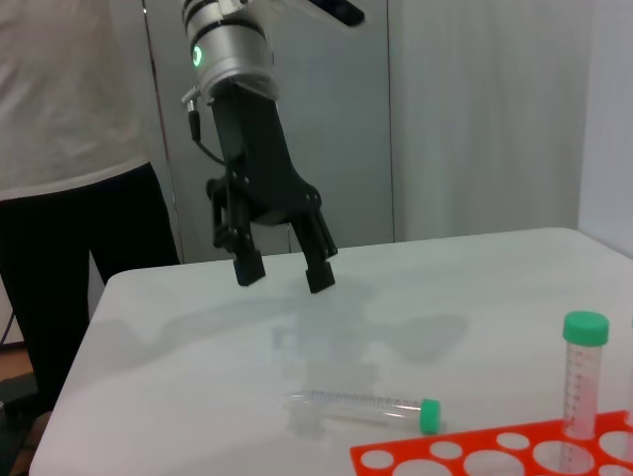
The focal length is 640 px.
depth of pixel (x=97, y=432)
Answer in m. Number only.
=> 0.442
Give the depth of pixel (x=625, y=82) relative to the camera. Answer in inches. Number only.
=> 29.0
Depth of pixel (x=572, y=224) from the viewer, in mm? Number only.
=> 892
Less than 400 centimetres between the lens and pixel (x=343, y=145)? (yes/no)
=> yes
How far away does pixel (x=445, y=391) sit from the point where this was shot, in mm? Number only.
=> 479
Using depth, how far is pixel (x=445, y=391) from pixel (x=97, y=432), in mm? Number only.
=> 248
